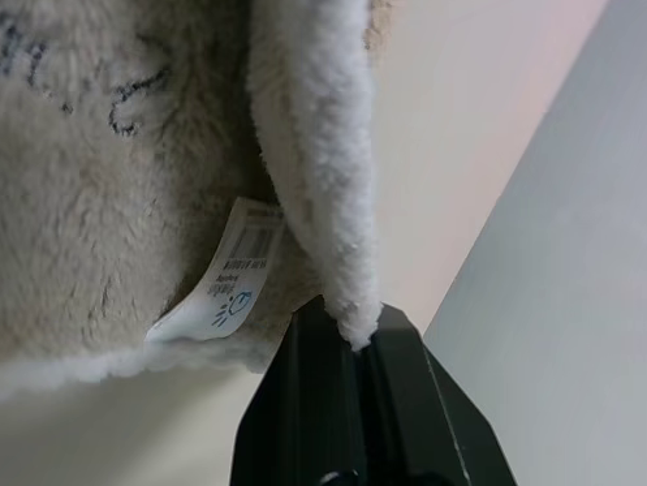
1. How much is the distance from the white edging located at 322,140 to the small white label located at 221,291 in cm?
It's about 3.8 cm.
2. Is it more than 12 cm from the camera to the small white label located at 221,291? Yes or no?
no
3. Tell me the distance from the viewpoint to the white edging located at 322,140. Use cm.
That's 6.5 cm.
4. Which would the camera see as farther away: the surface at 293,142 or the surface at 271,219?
Looks like the surface at 271,219.
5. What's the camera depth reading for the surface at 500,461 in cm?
The depth is 6.5 cm.
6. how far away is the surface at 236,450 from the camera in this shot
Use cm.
Somewhere near 6.3 cm.
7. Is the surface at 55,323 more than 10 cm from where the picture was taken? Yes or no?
no
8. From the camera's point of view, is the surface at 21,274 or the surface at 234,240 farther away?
The surface at 234,240 is further.
